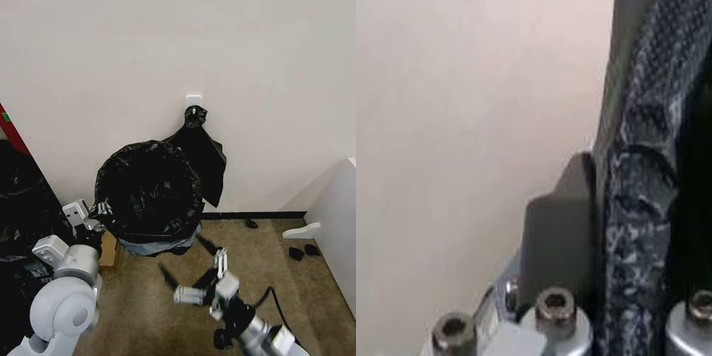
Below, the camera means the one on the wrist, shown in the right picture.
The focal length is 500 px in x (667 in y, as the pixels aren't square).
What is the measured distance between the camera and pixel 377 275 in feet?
1.62

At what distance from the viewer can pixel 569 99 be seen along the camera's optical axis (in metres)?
0.41

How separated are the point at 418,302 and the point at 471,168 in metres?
0.13

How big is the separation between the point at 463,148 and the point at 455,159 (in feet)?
0.04

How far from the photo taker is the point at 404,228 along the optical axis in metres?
0.47

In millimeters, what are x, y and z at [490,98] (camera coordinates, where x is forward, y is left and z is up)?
(416, 35, 49)

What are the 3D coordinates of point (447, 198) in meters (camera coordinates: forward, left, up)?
(0.456, 0.077, -0.014)

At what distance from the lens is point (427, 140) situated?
17.18 inches

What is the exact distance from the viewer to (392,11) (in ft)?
1.30

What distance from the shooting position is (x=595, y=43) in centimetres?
39.0

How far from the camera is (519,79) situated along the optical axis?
40.8 centimetres

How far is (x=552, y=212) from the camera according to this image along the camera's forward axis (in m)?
0.11

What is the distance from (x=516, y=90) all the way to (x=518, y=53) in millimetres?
24

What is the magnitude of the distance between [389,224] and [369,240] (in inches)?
1.04

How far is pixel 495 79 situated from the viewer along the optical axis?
409 millimetres

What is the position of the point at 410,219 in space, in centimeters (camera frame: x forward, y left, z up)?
(46.8, 11.3, -2.9)
